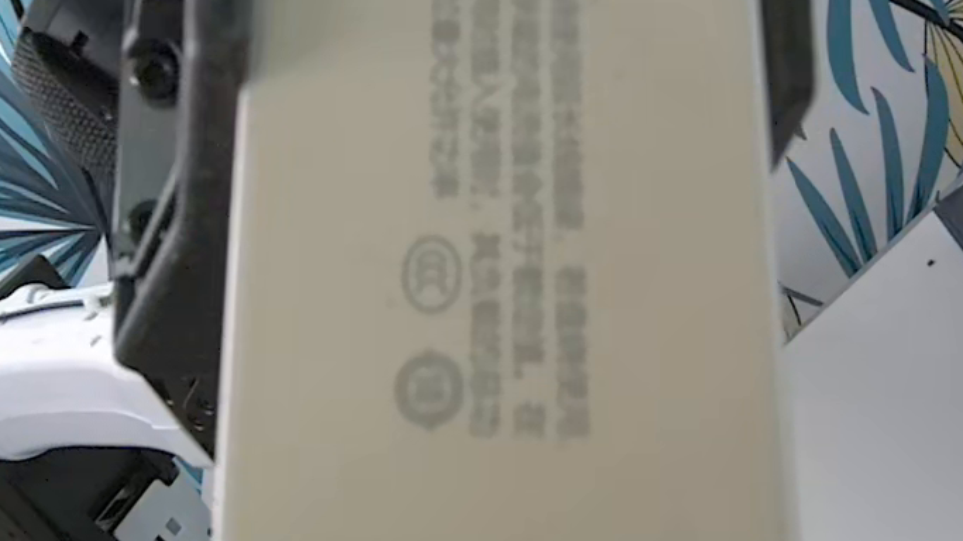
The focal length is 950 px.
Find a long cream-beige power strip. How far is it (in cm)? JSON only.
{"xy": [434, 459], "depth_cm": 7.8}
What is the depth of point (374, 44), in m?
0.085
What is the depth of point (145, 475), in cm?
49.3
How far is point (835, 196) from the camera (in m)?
0.876
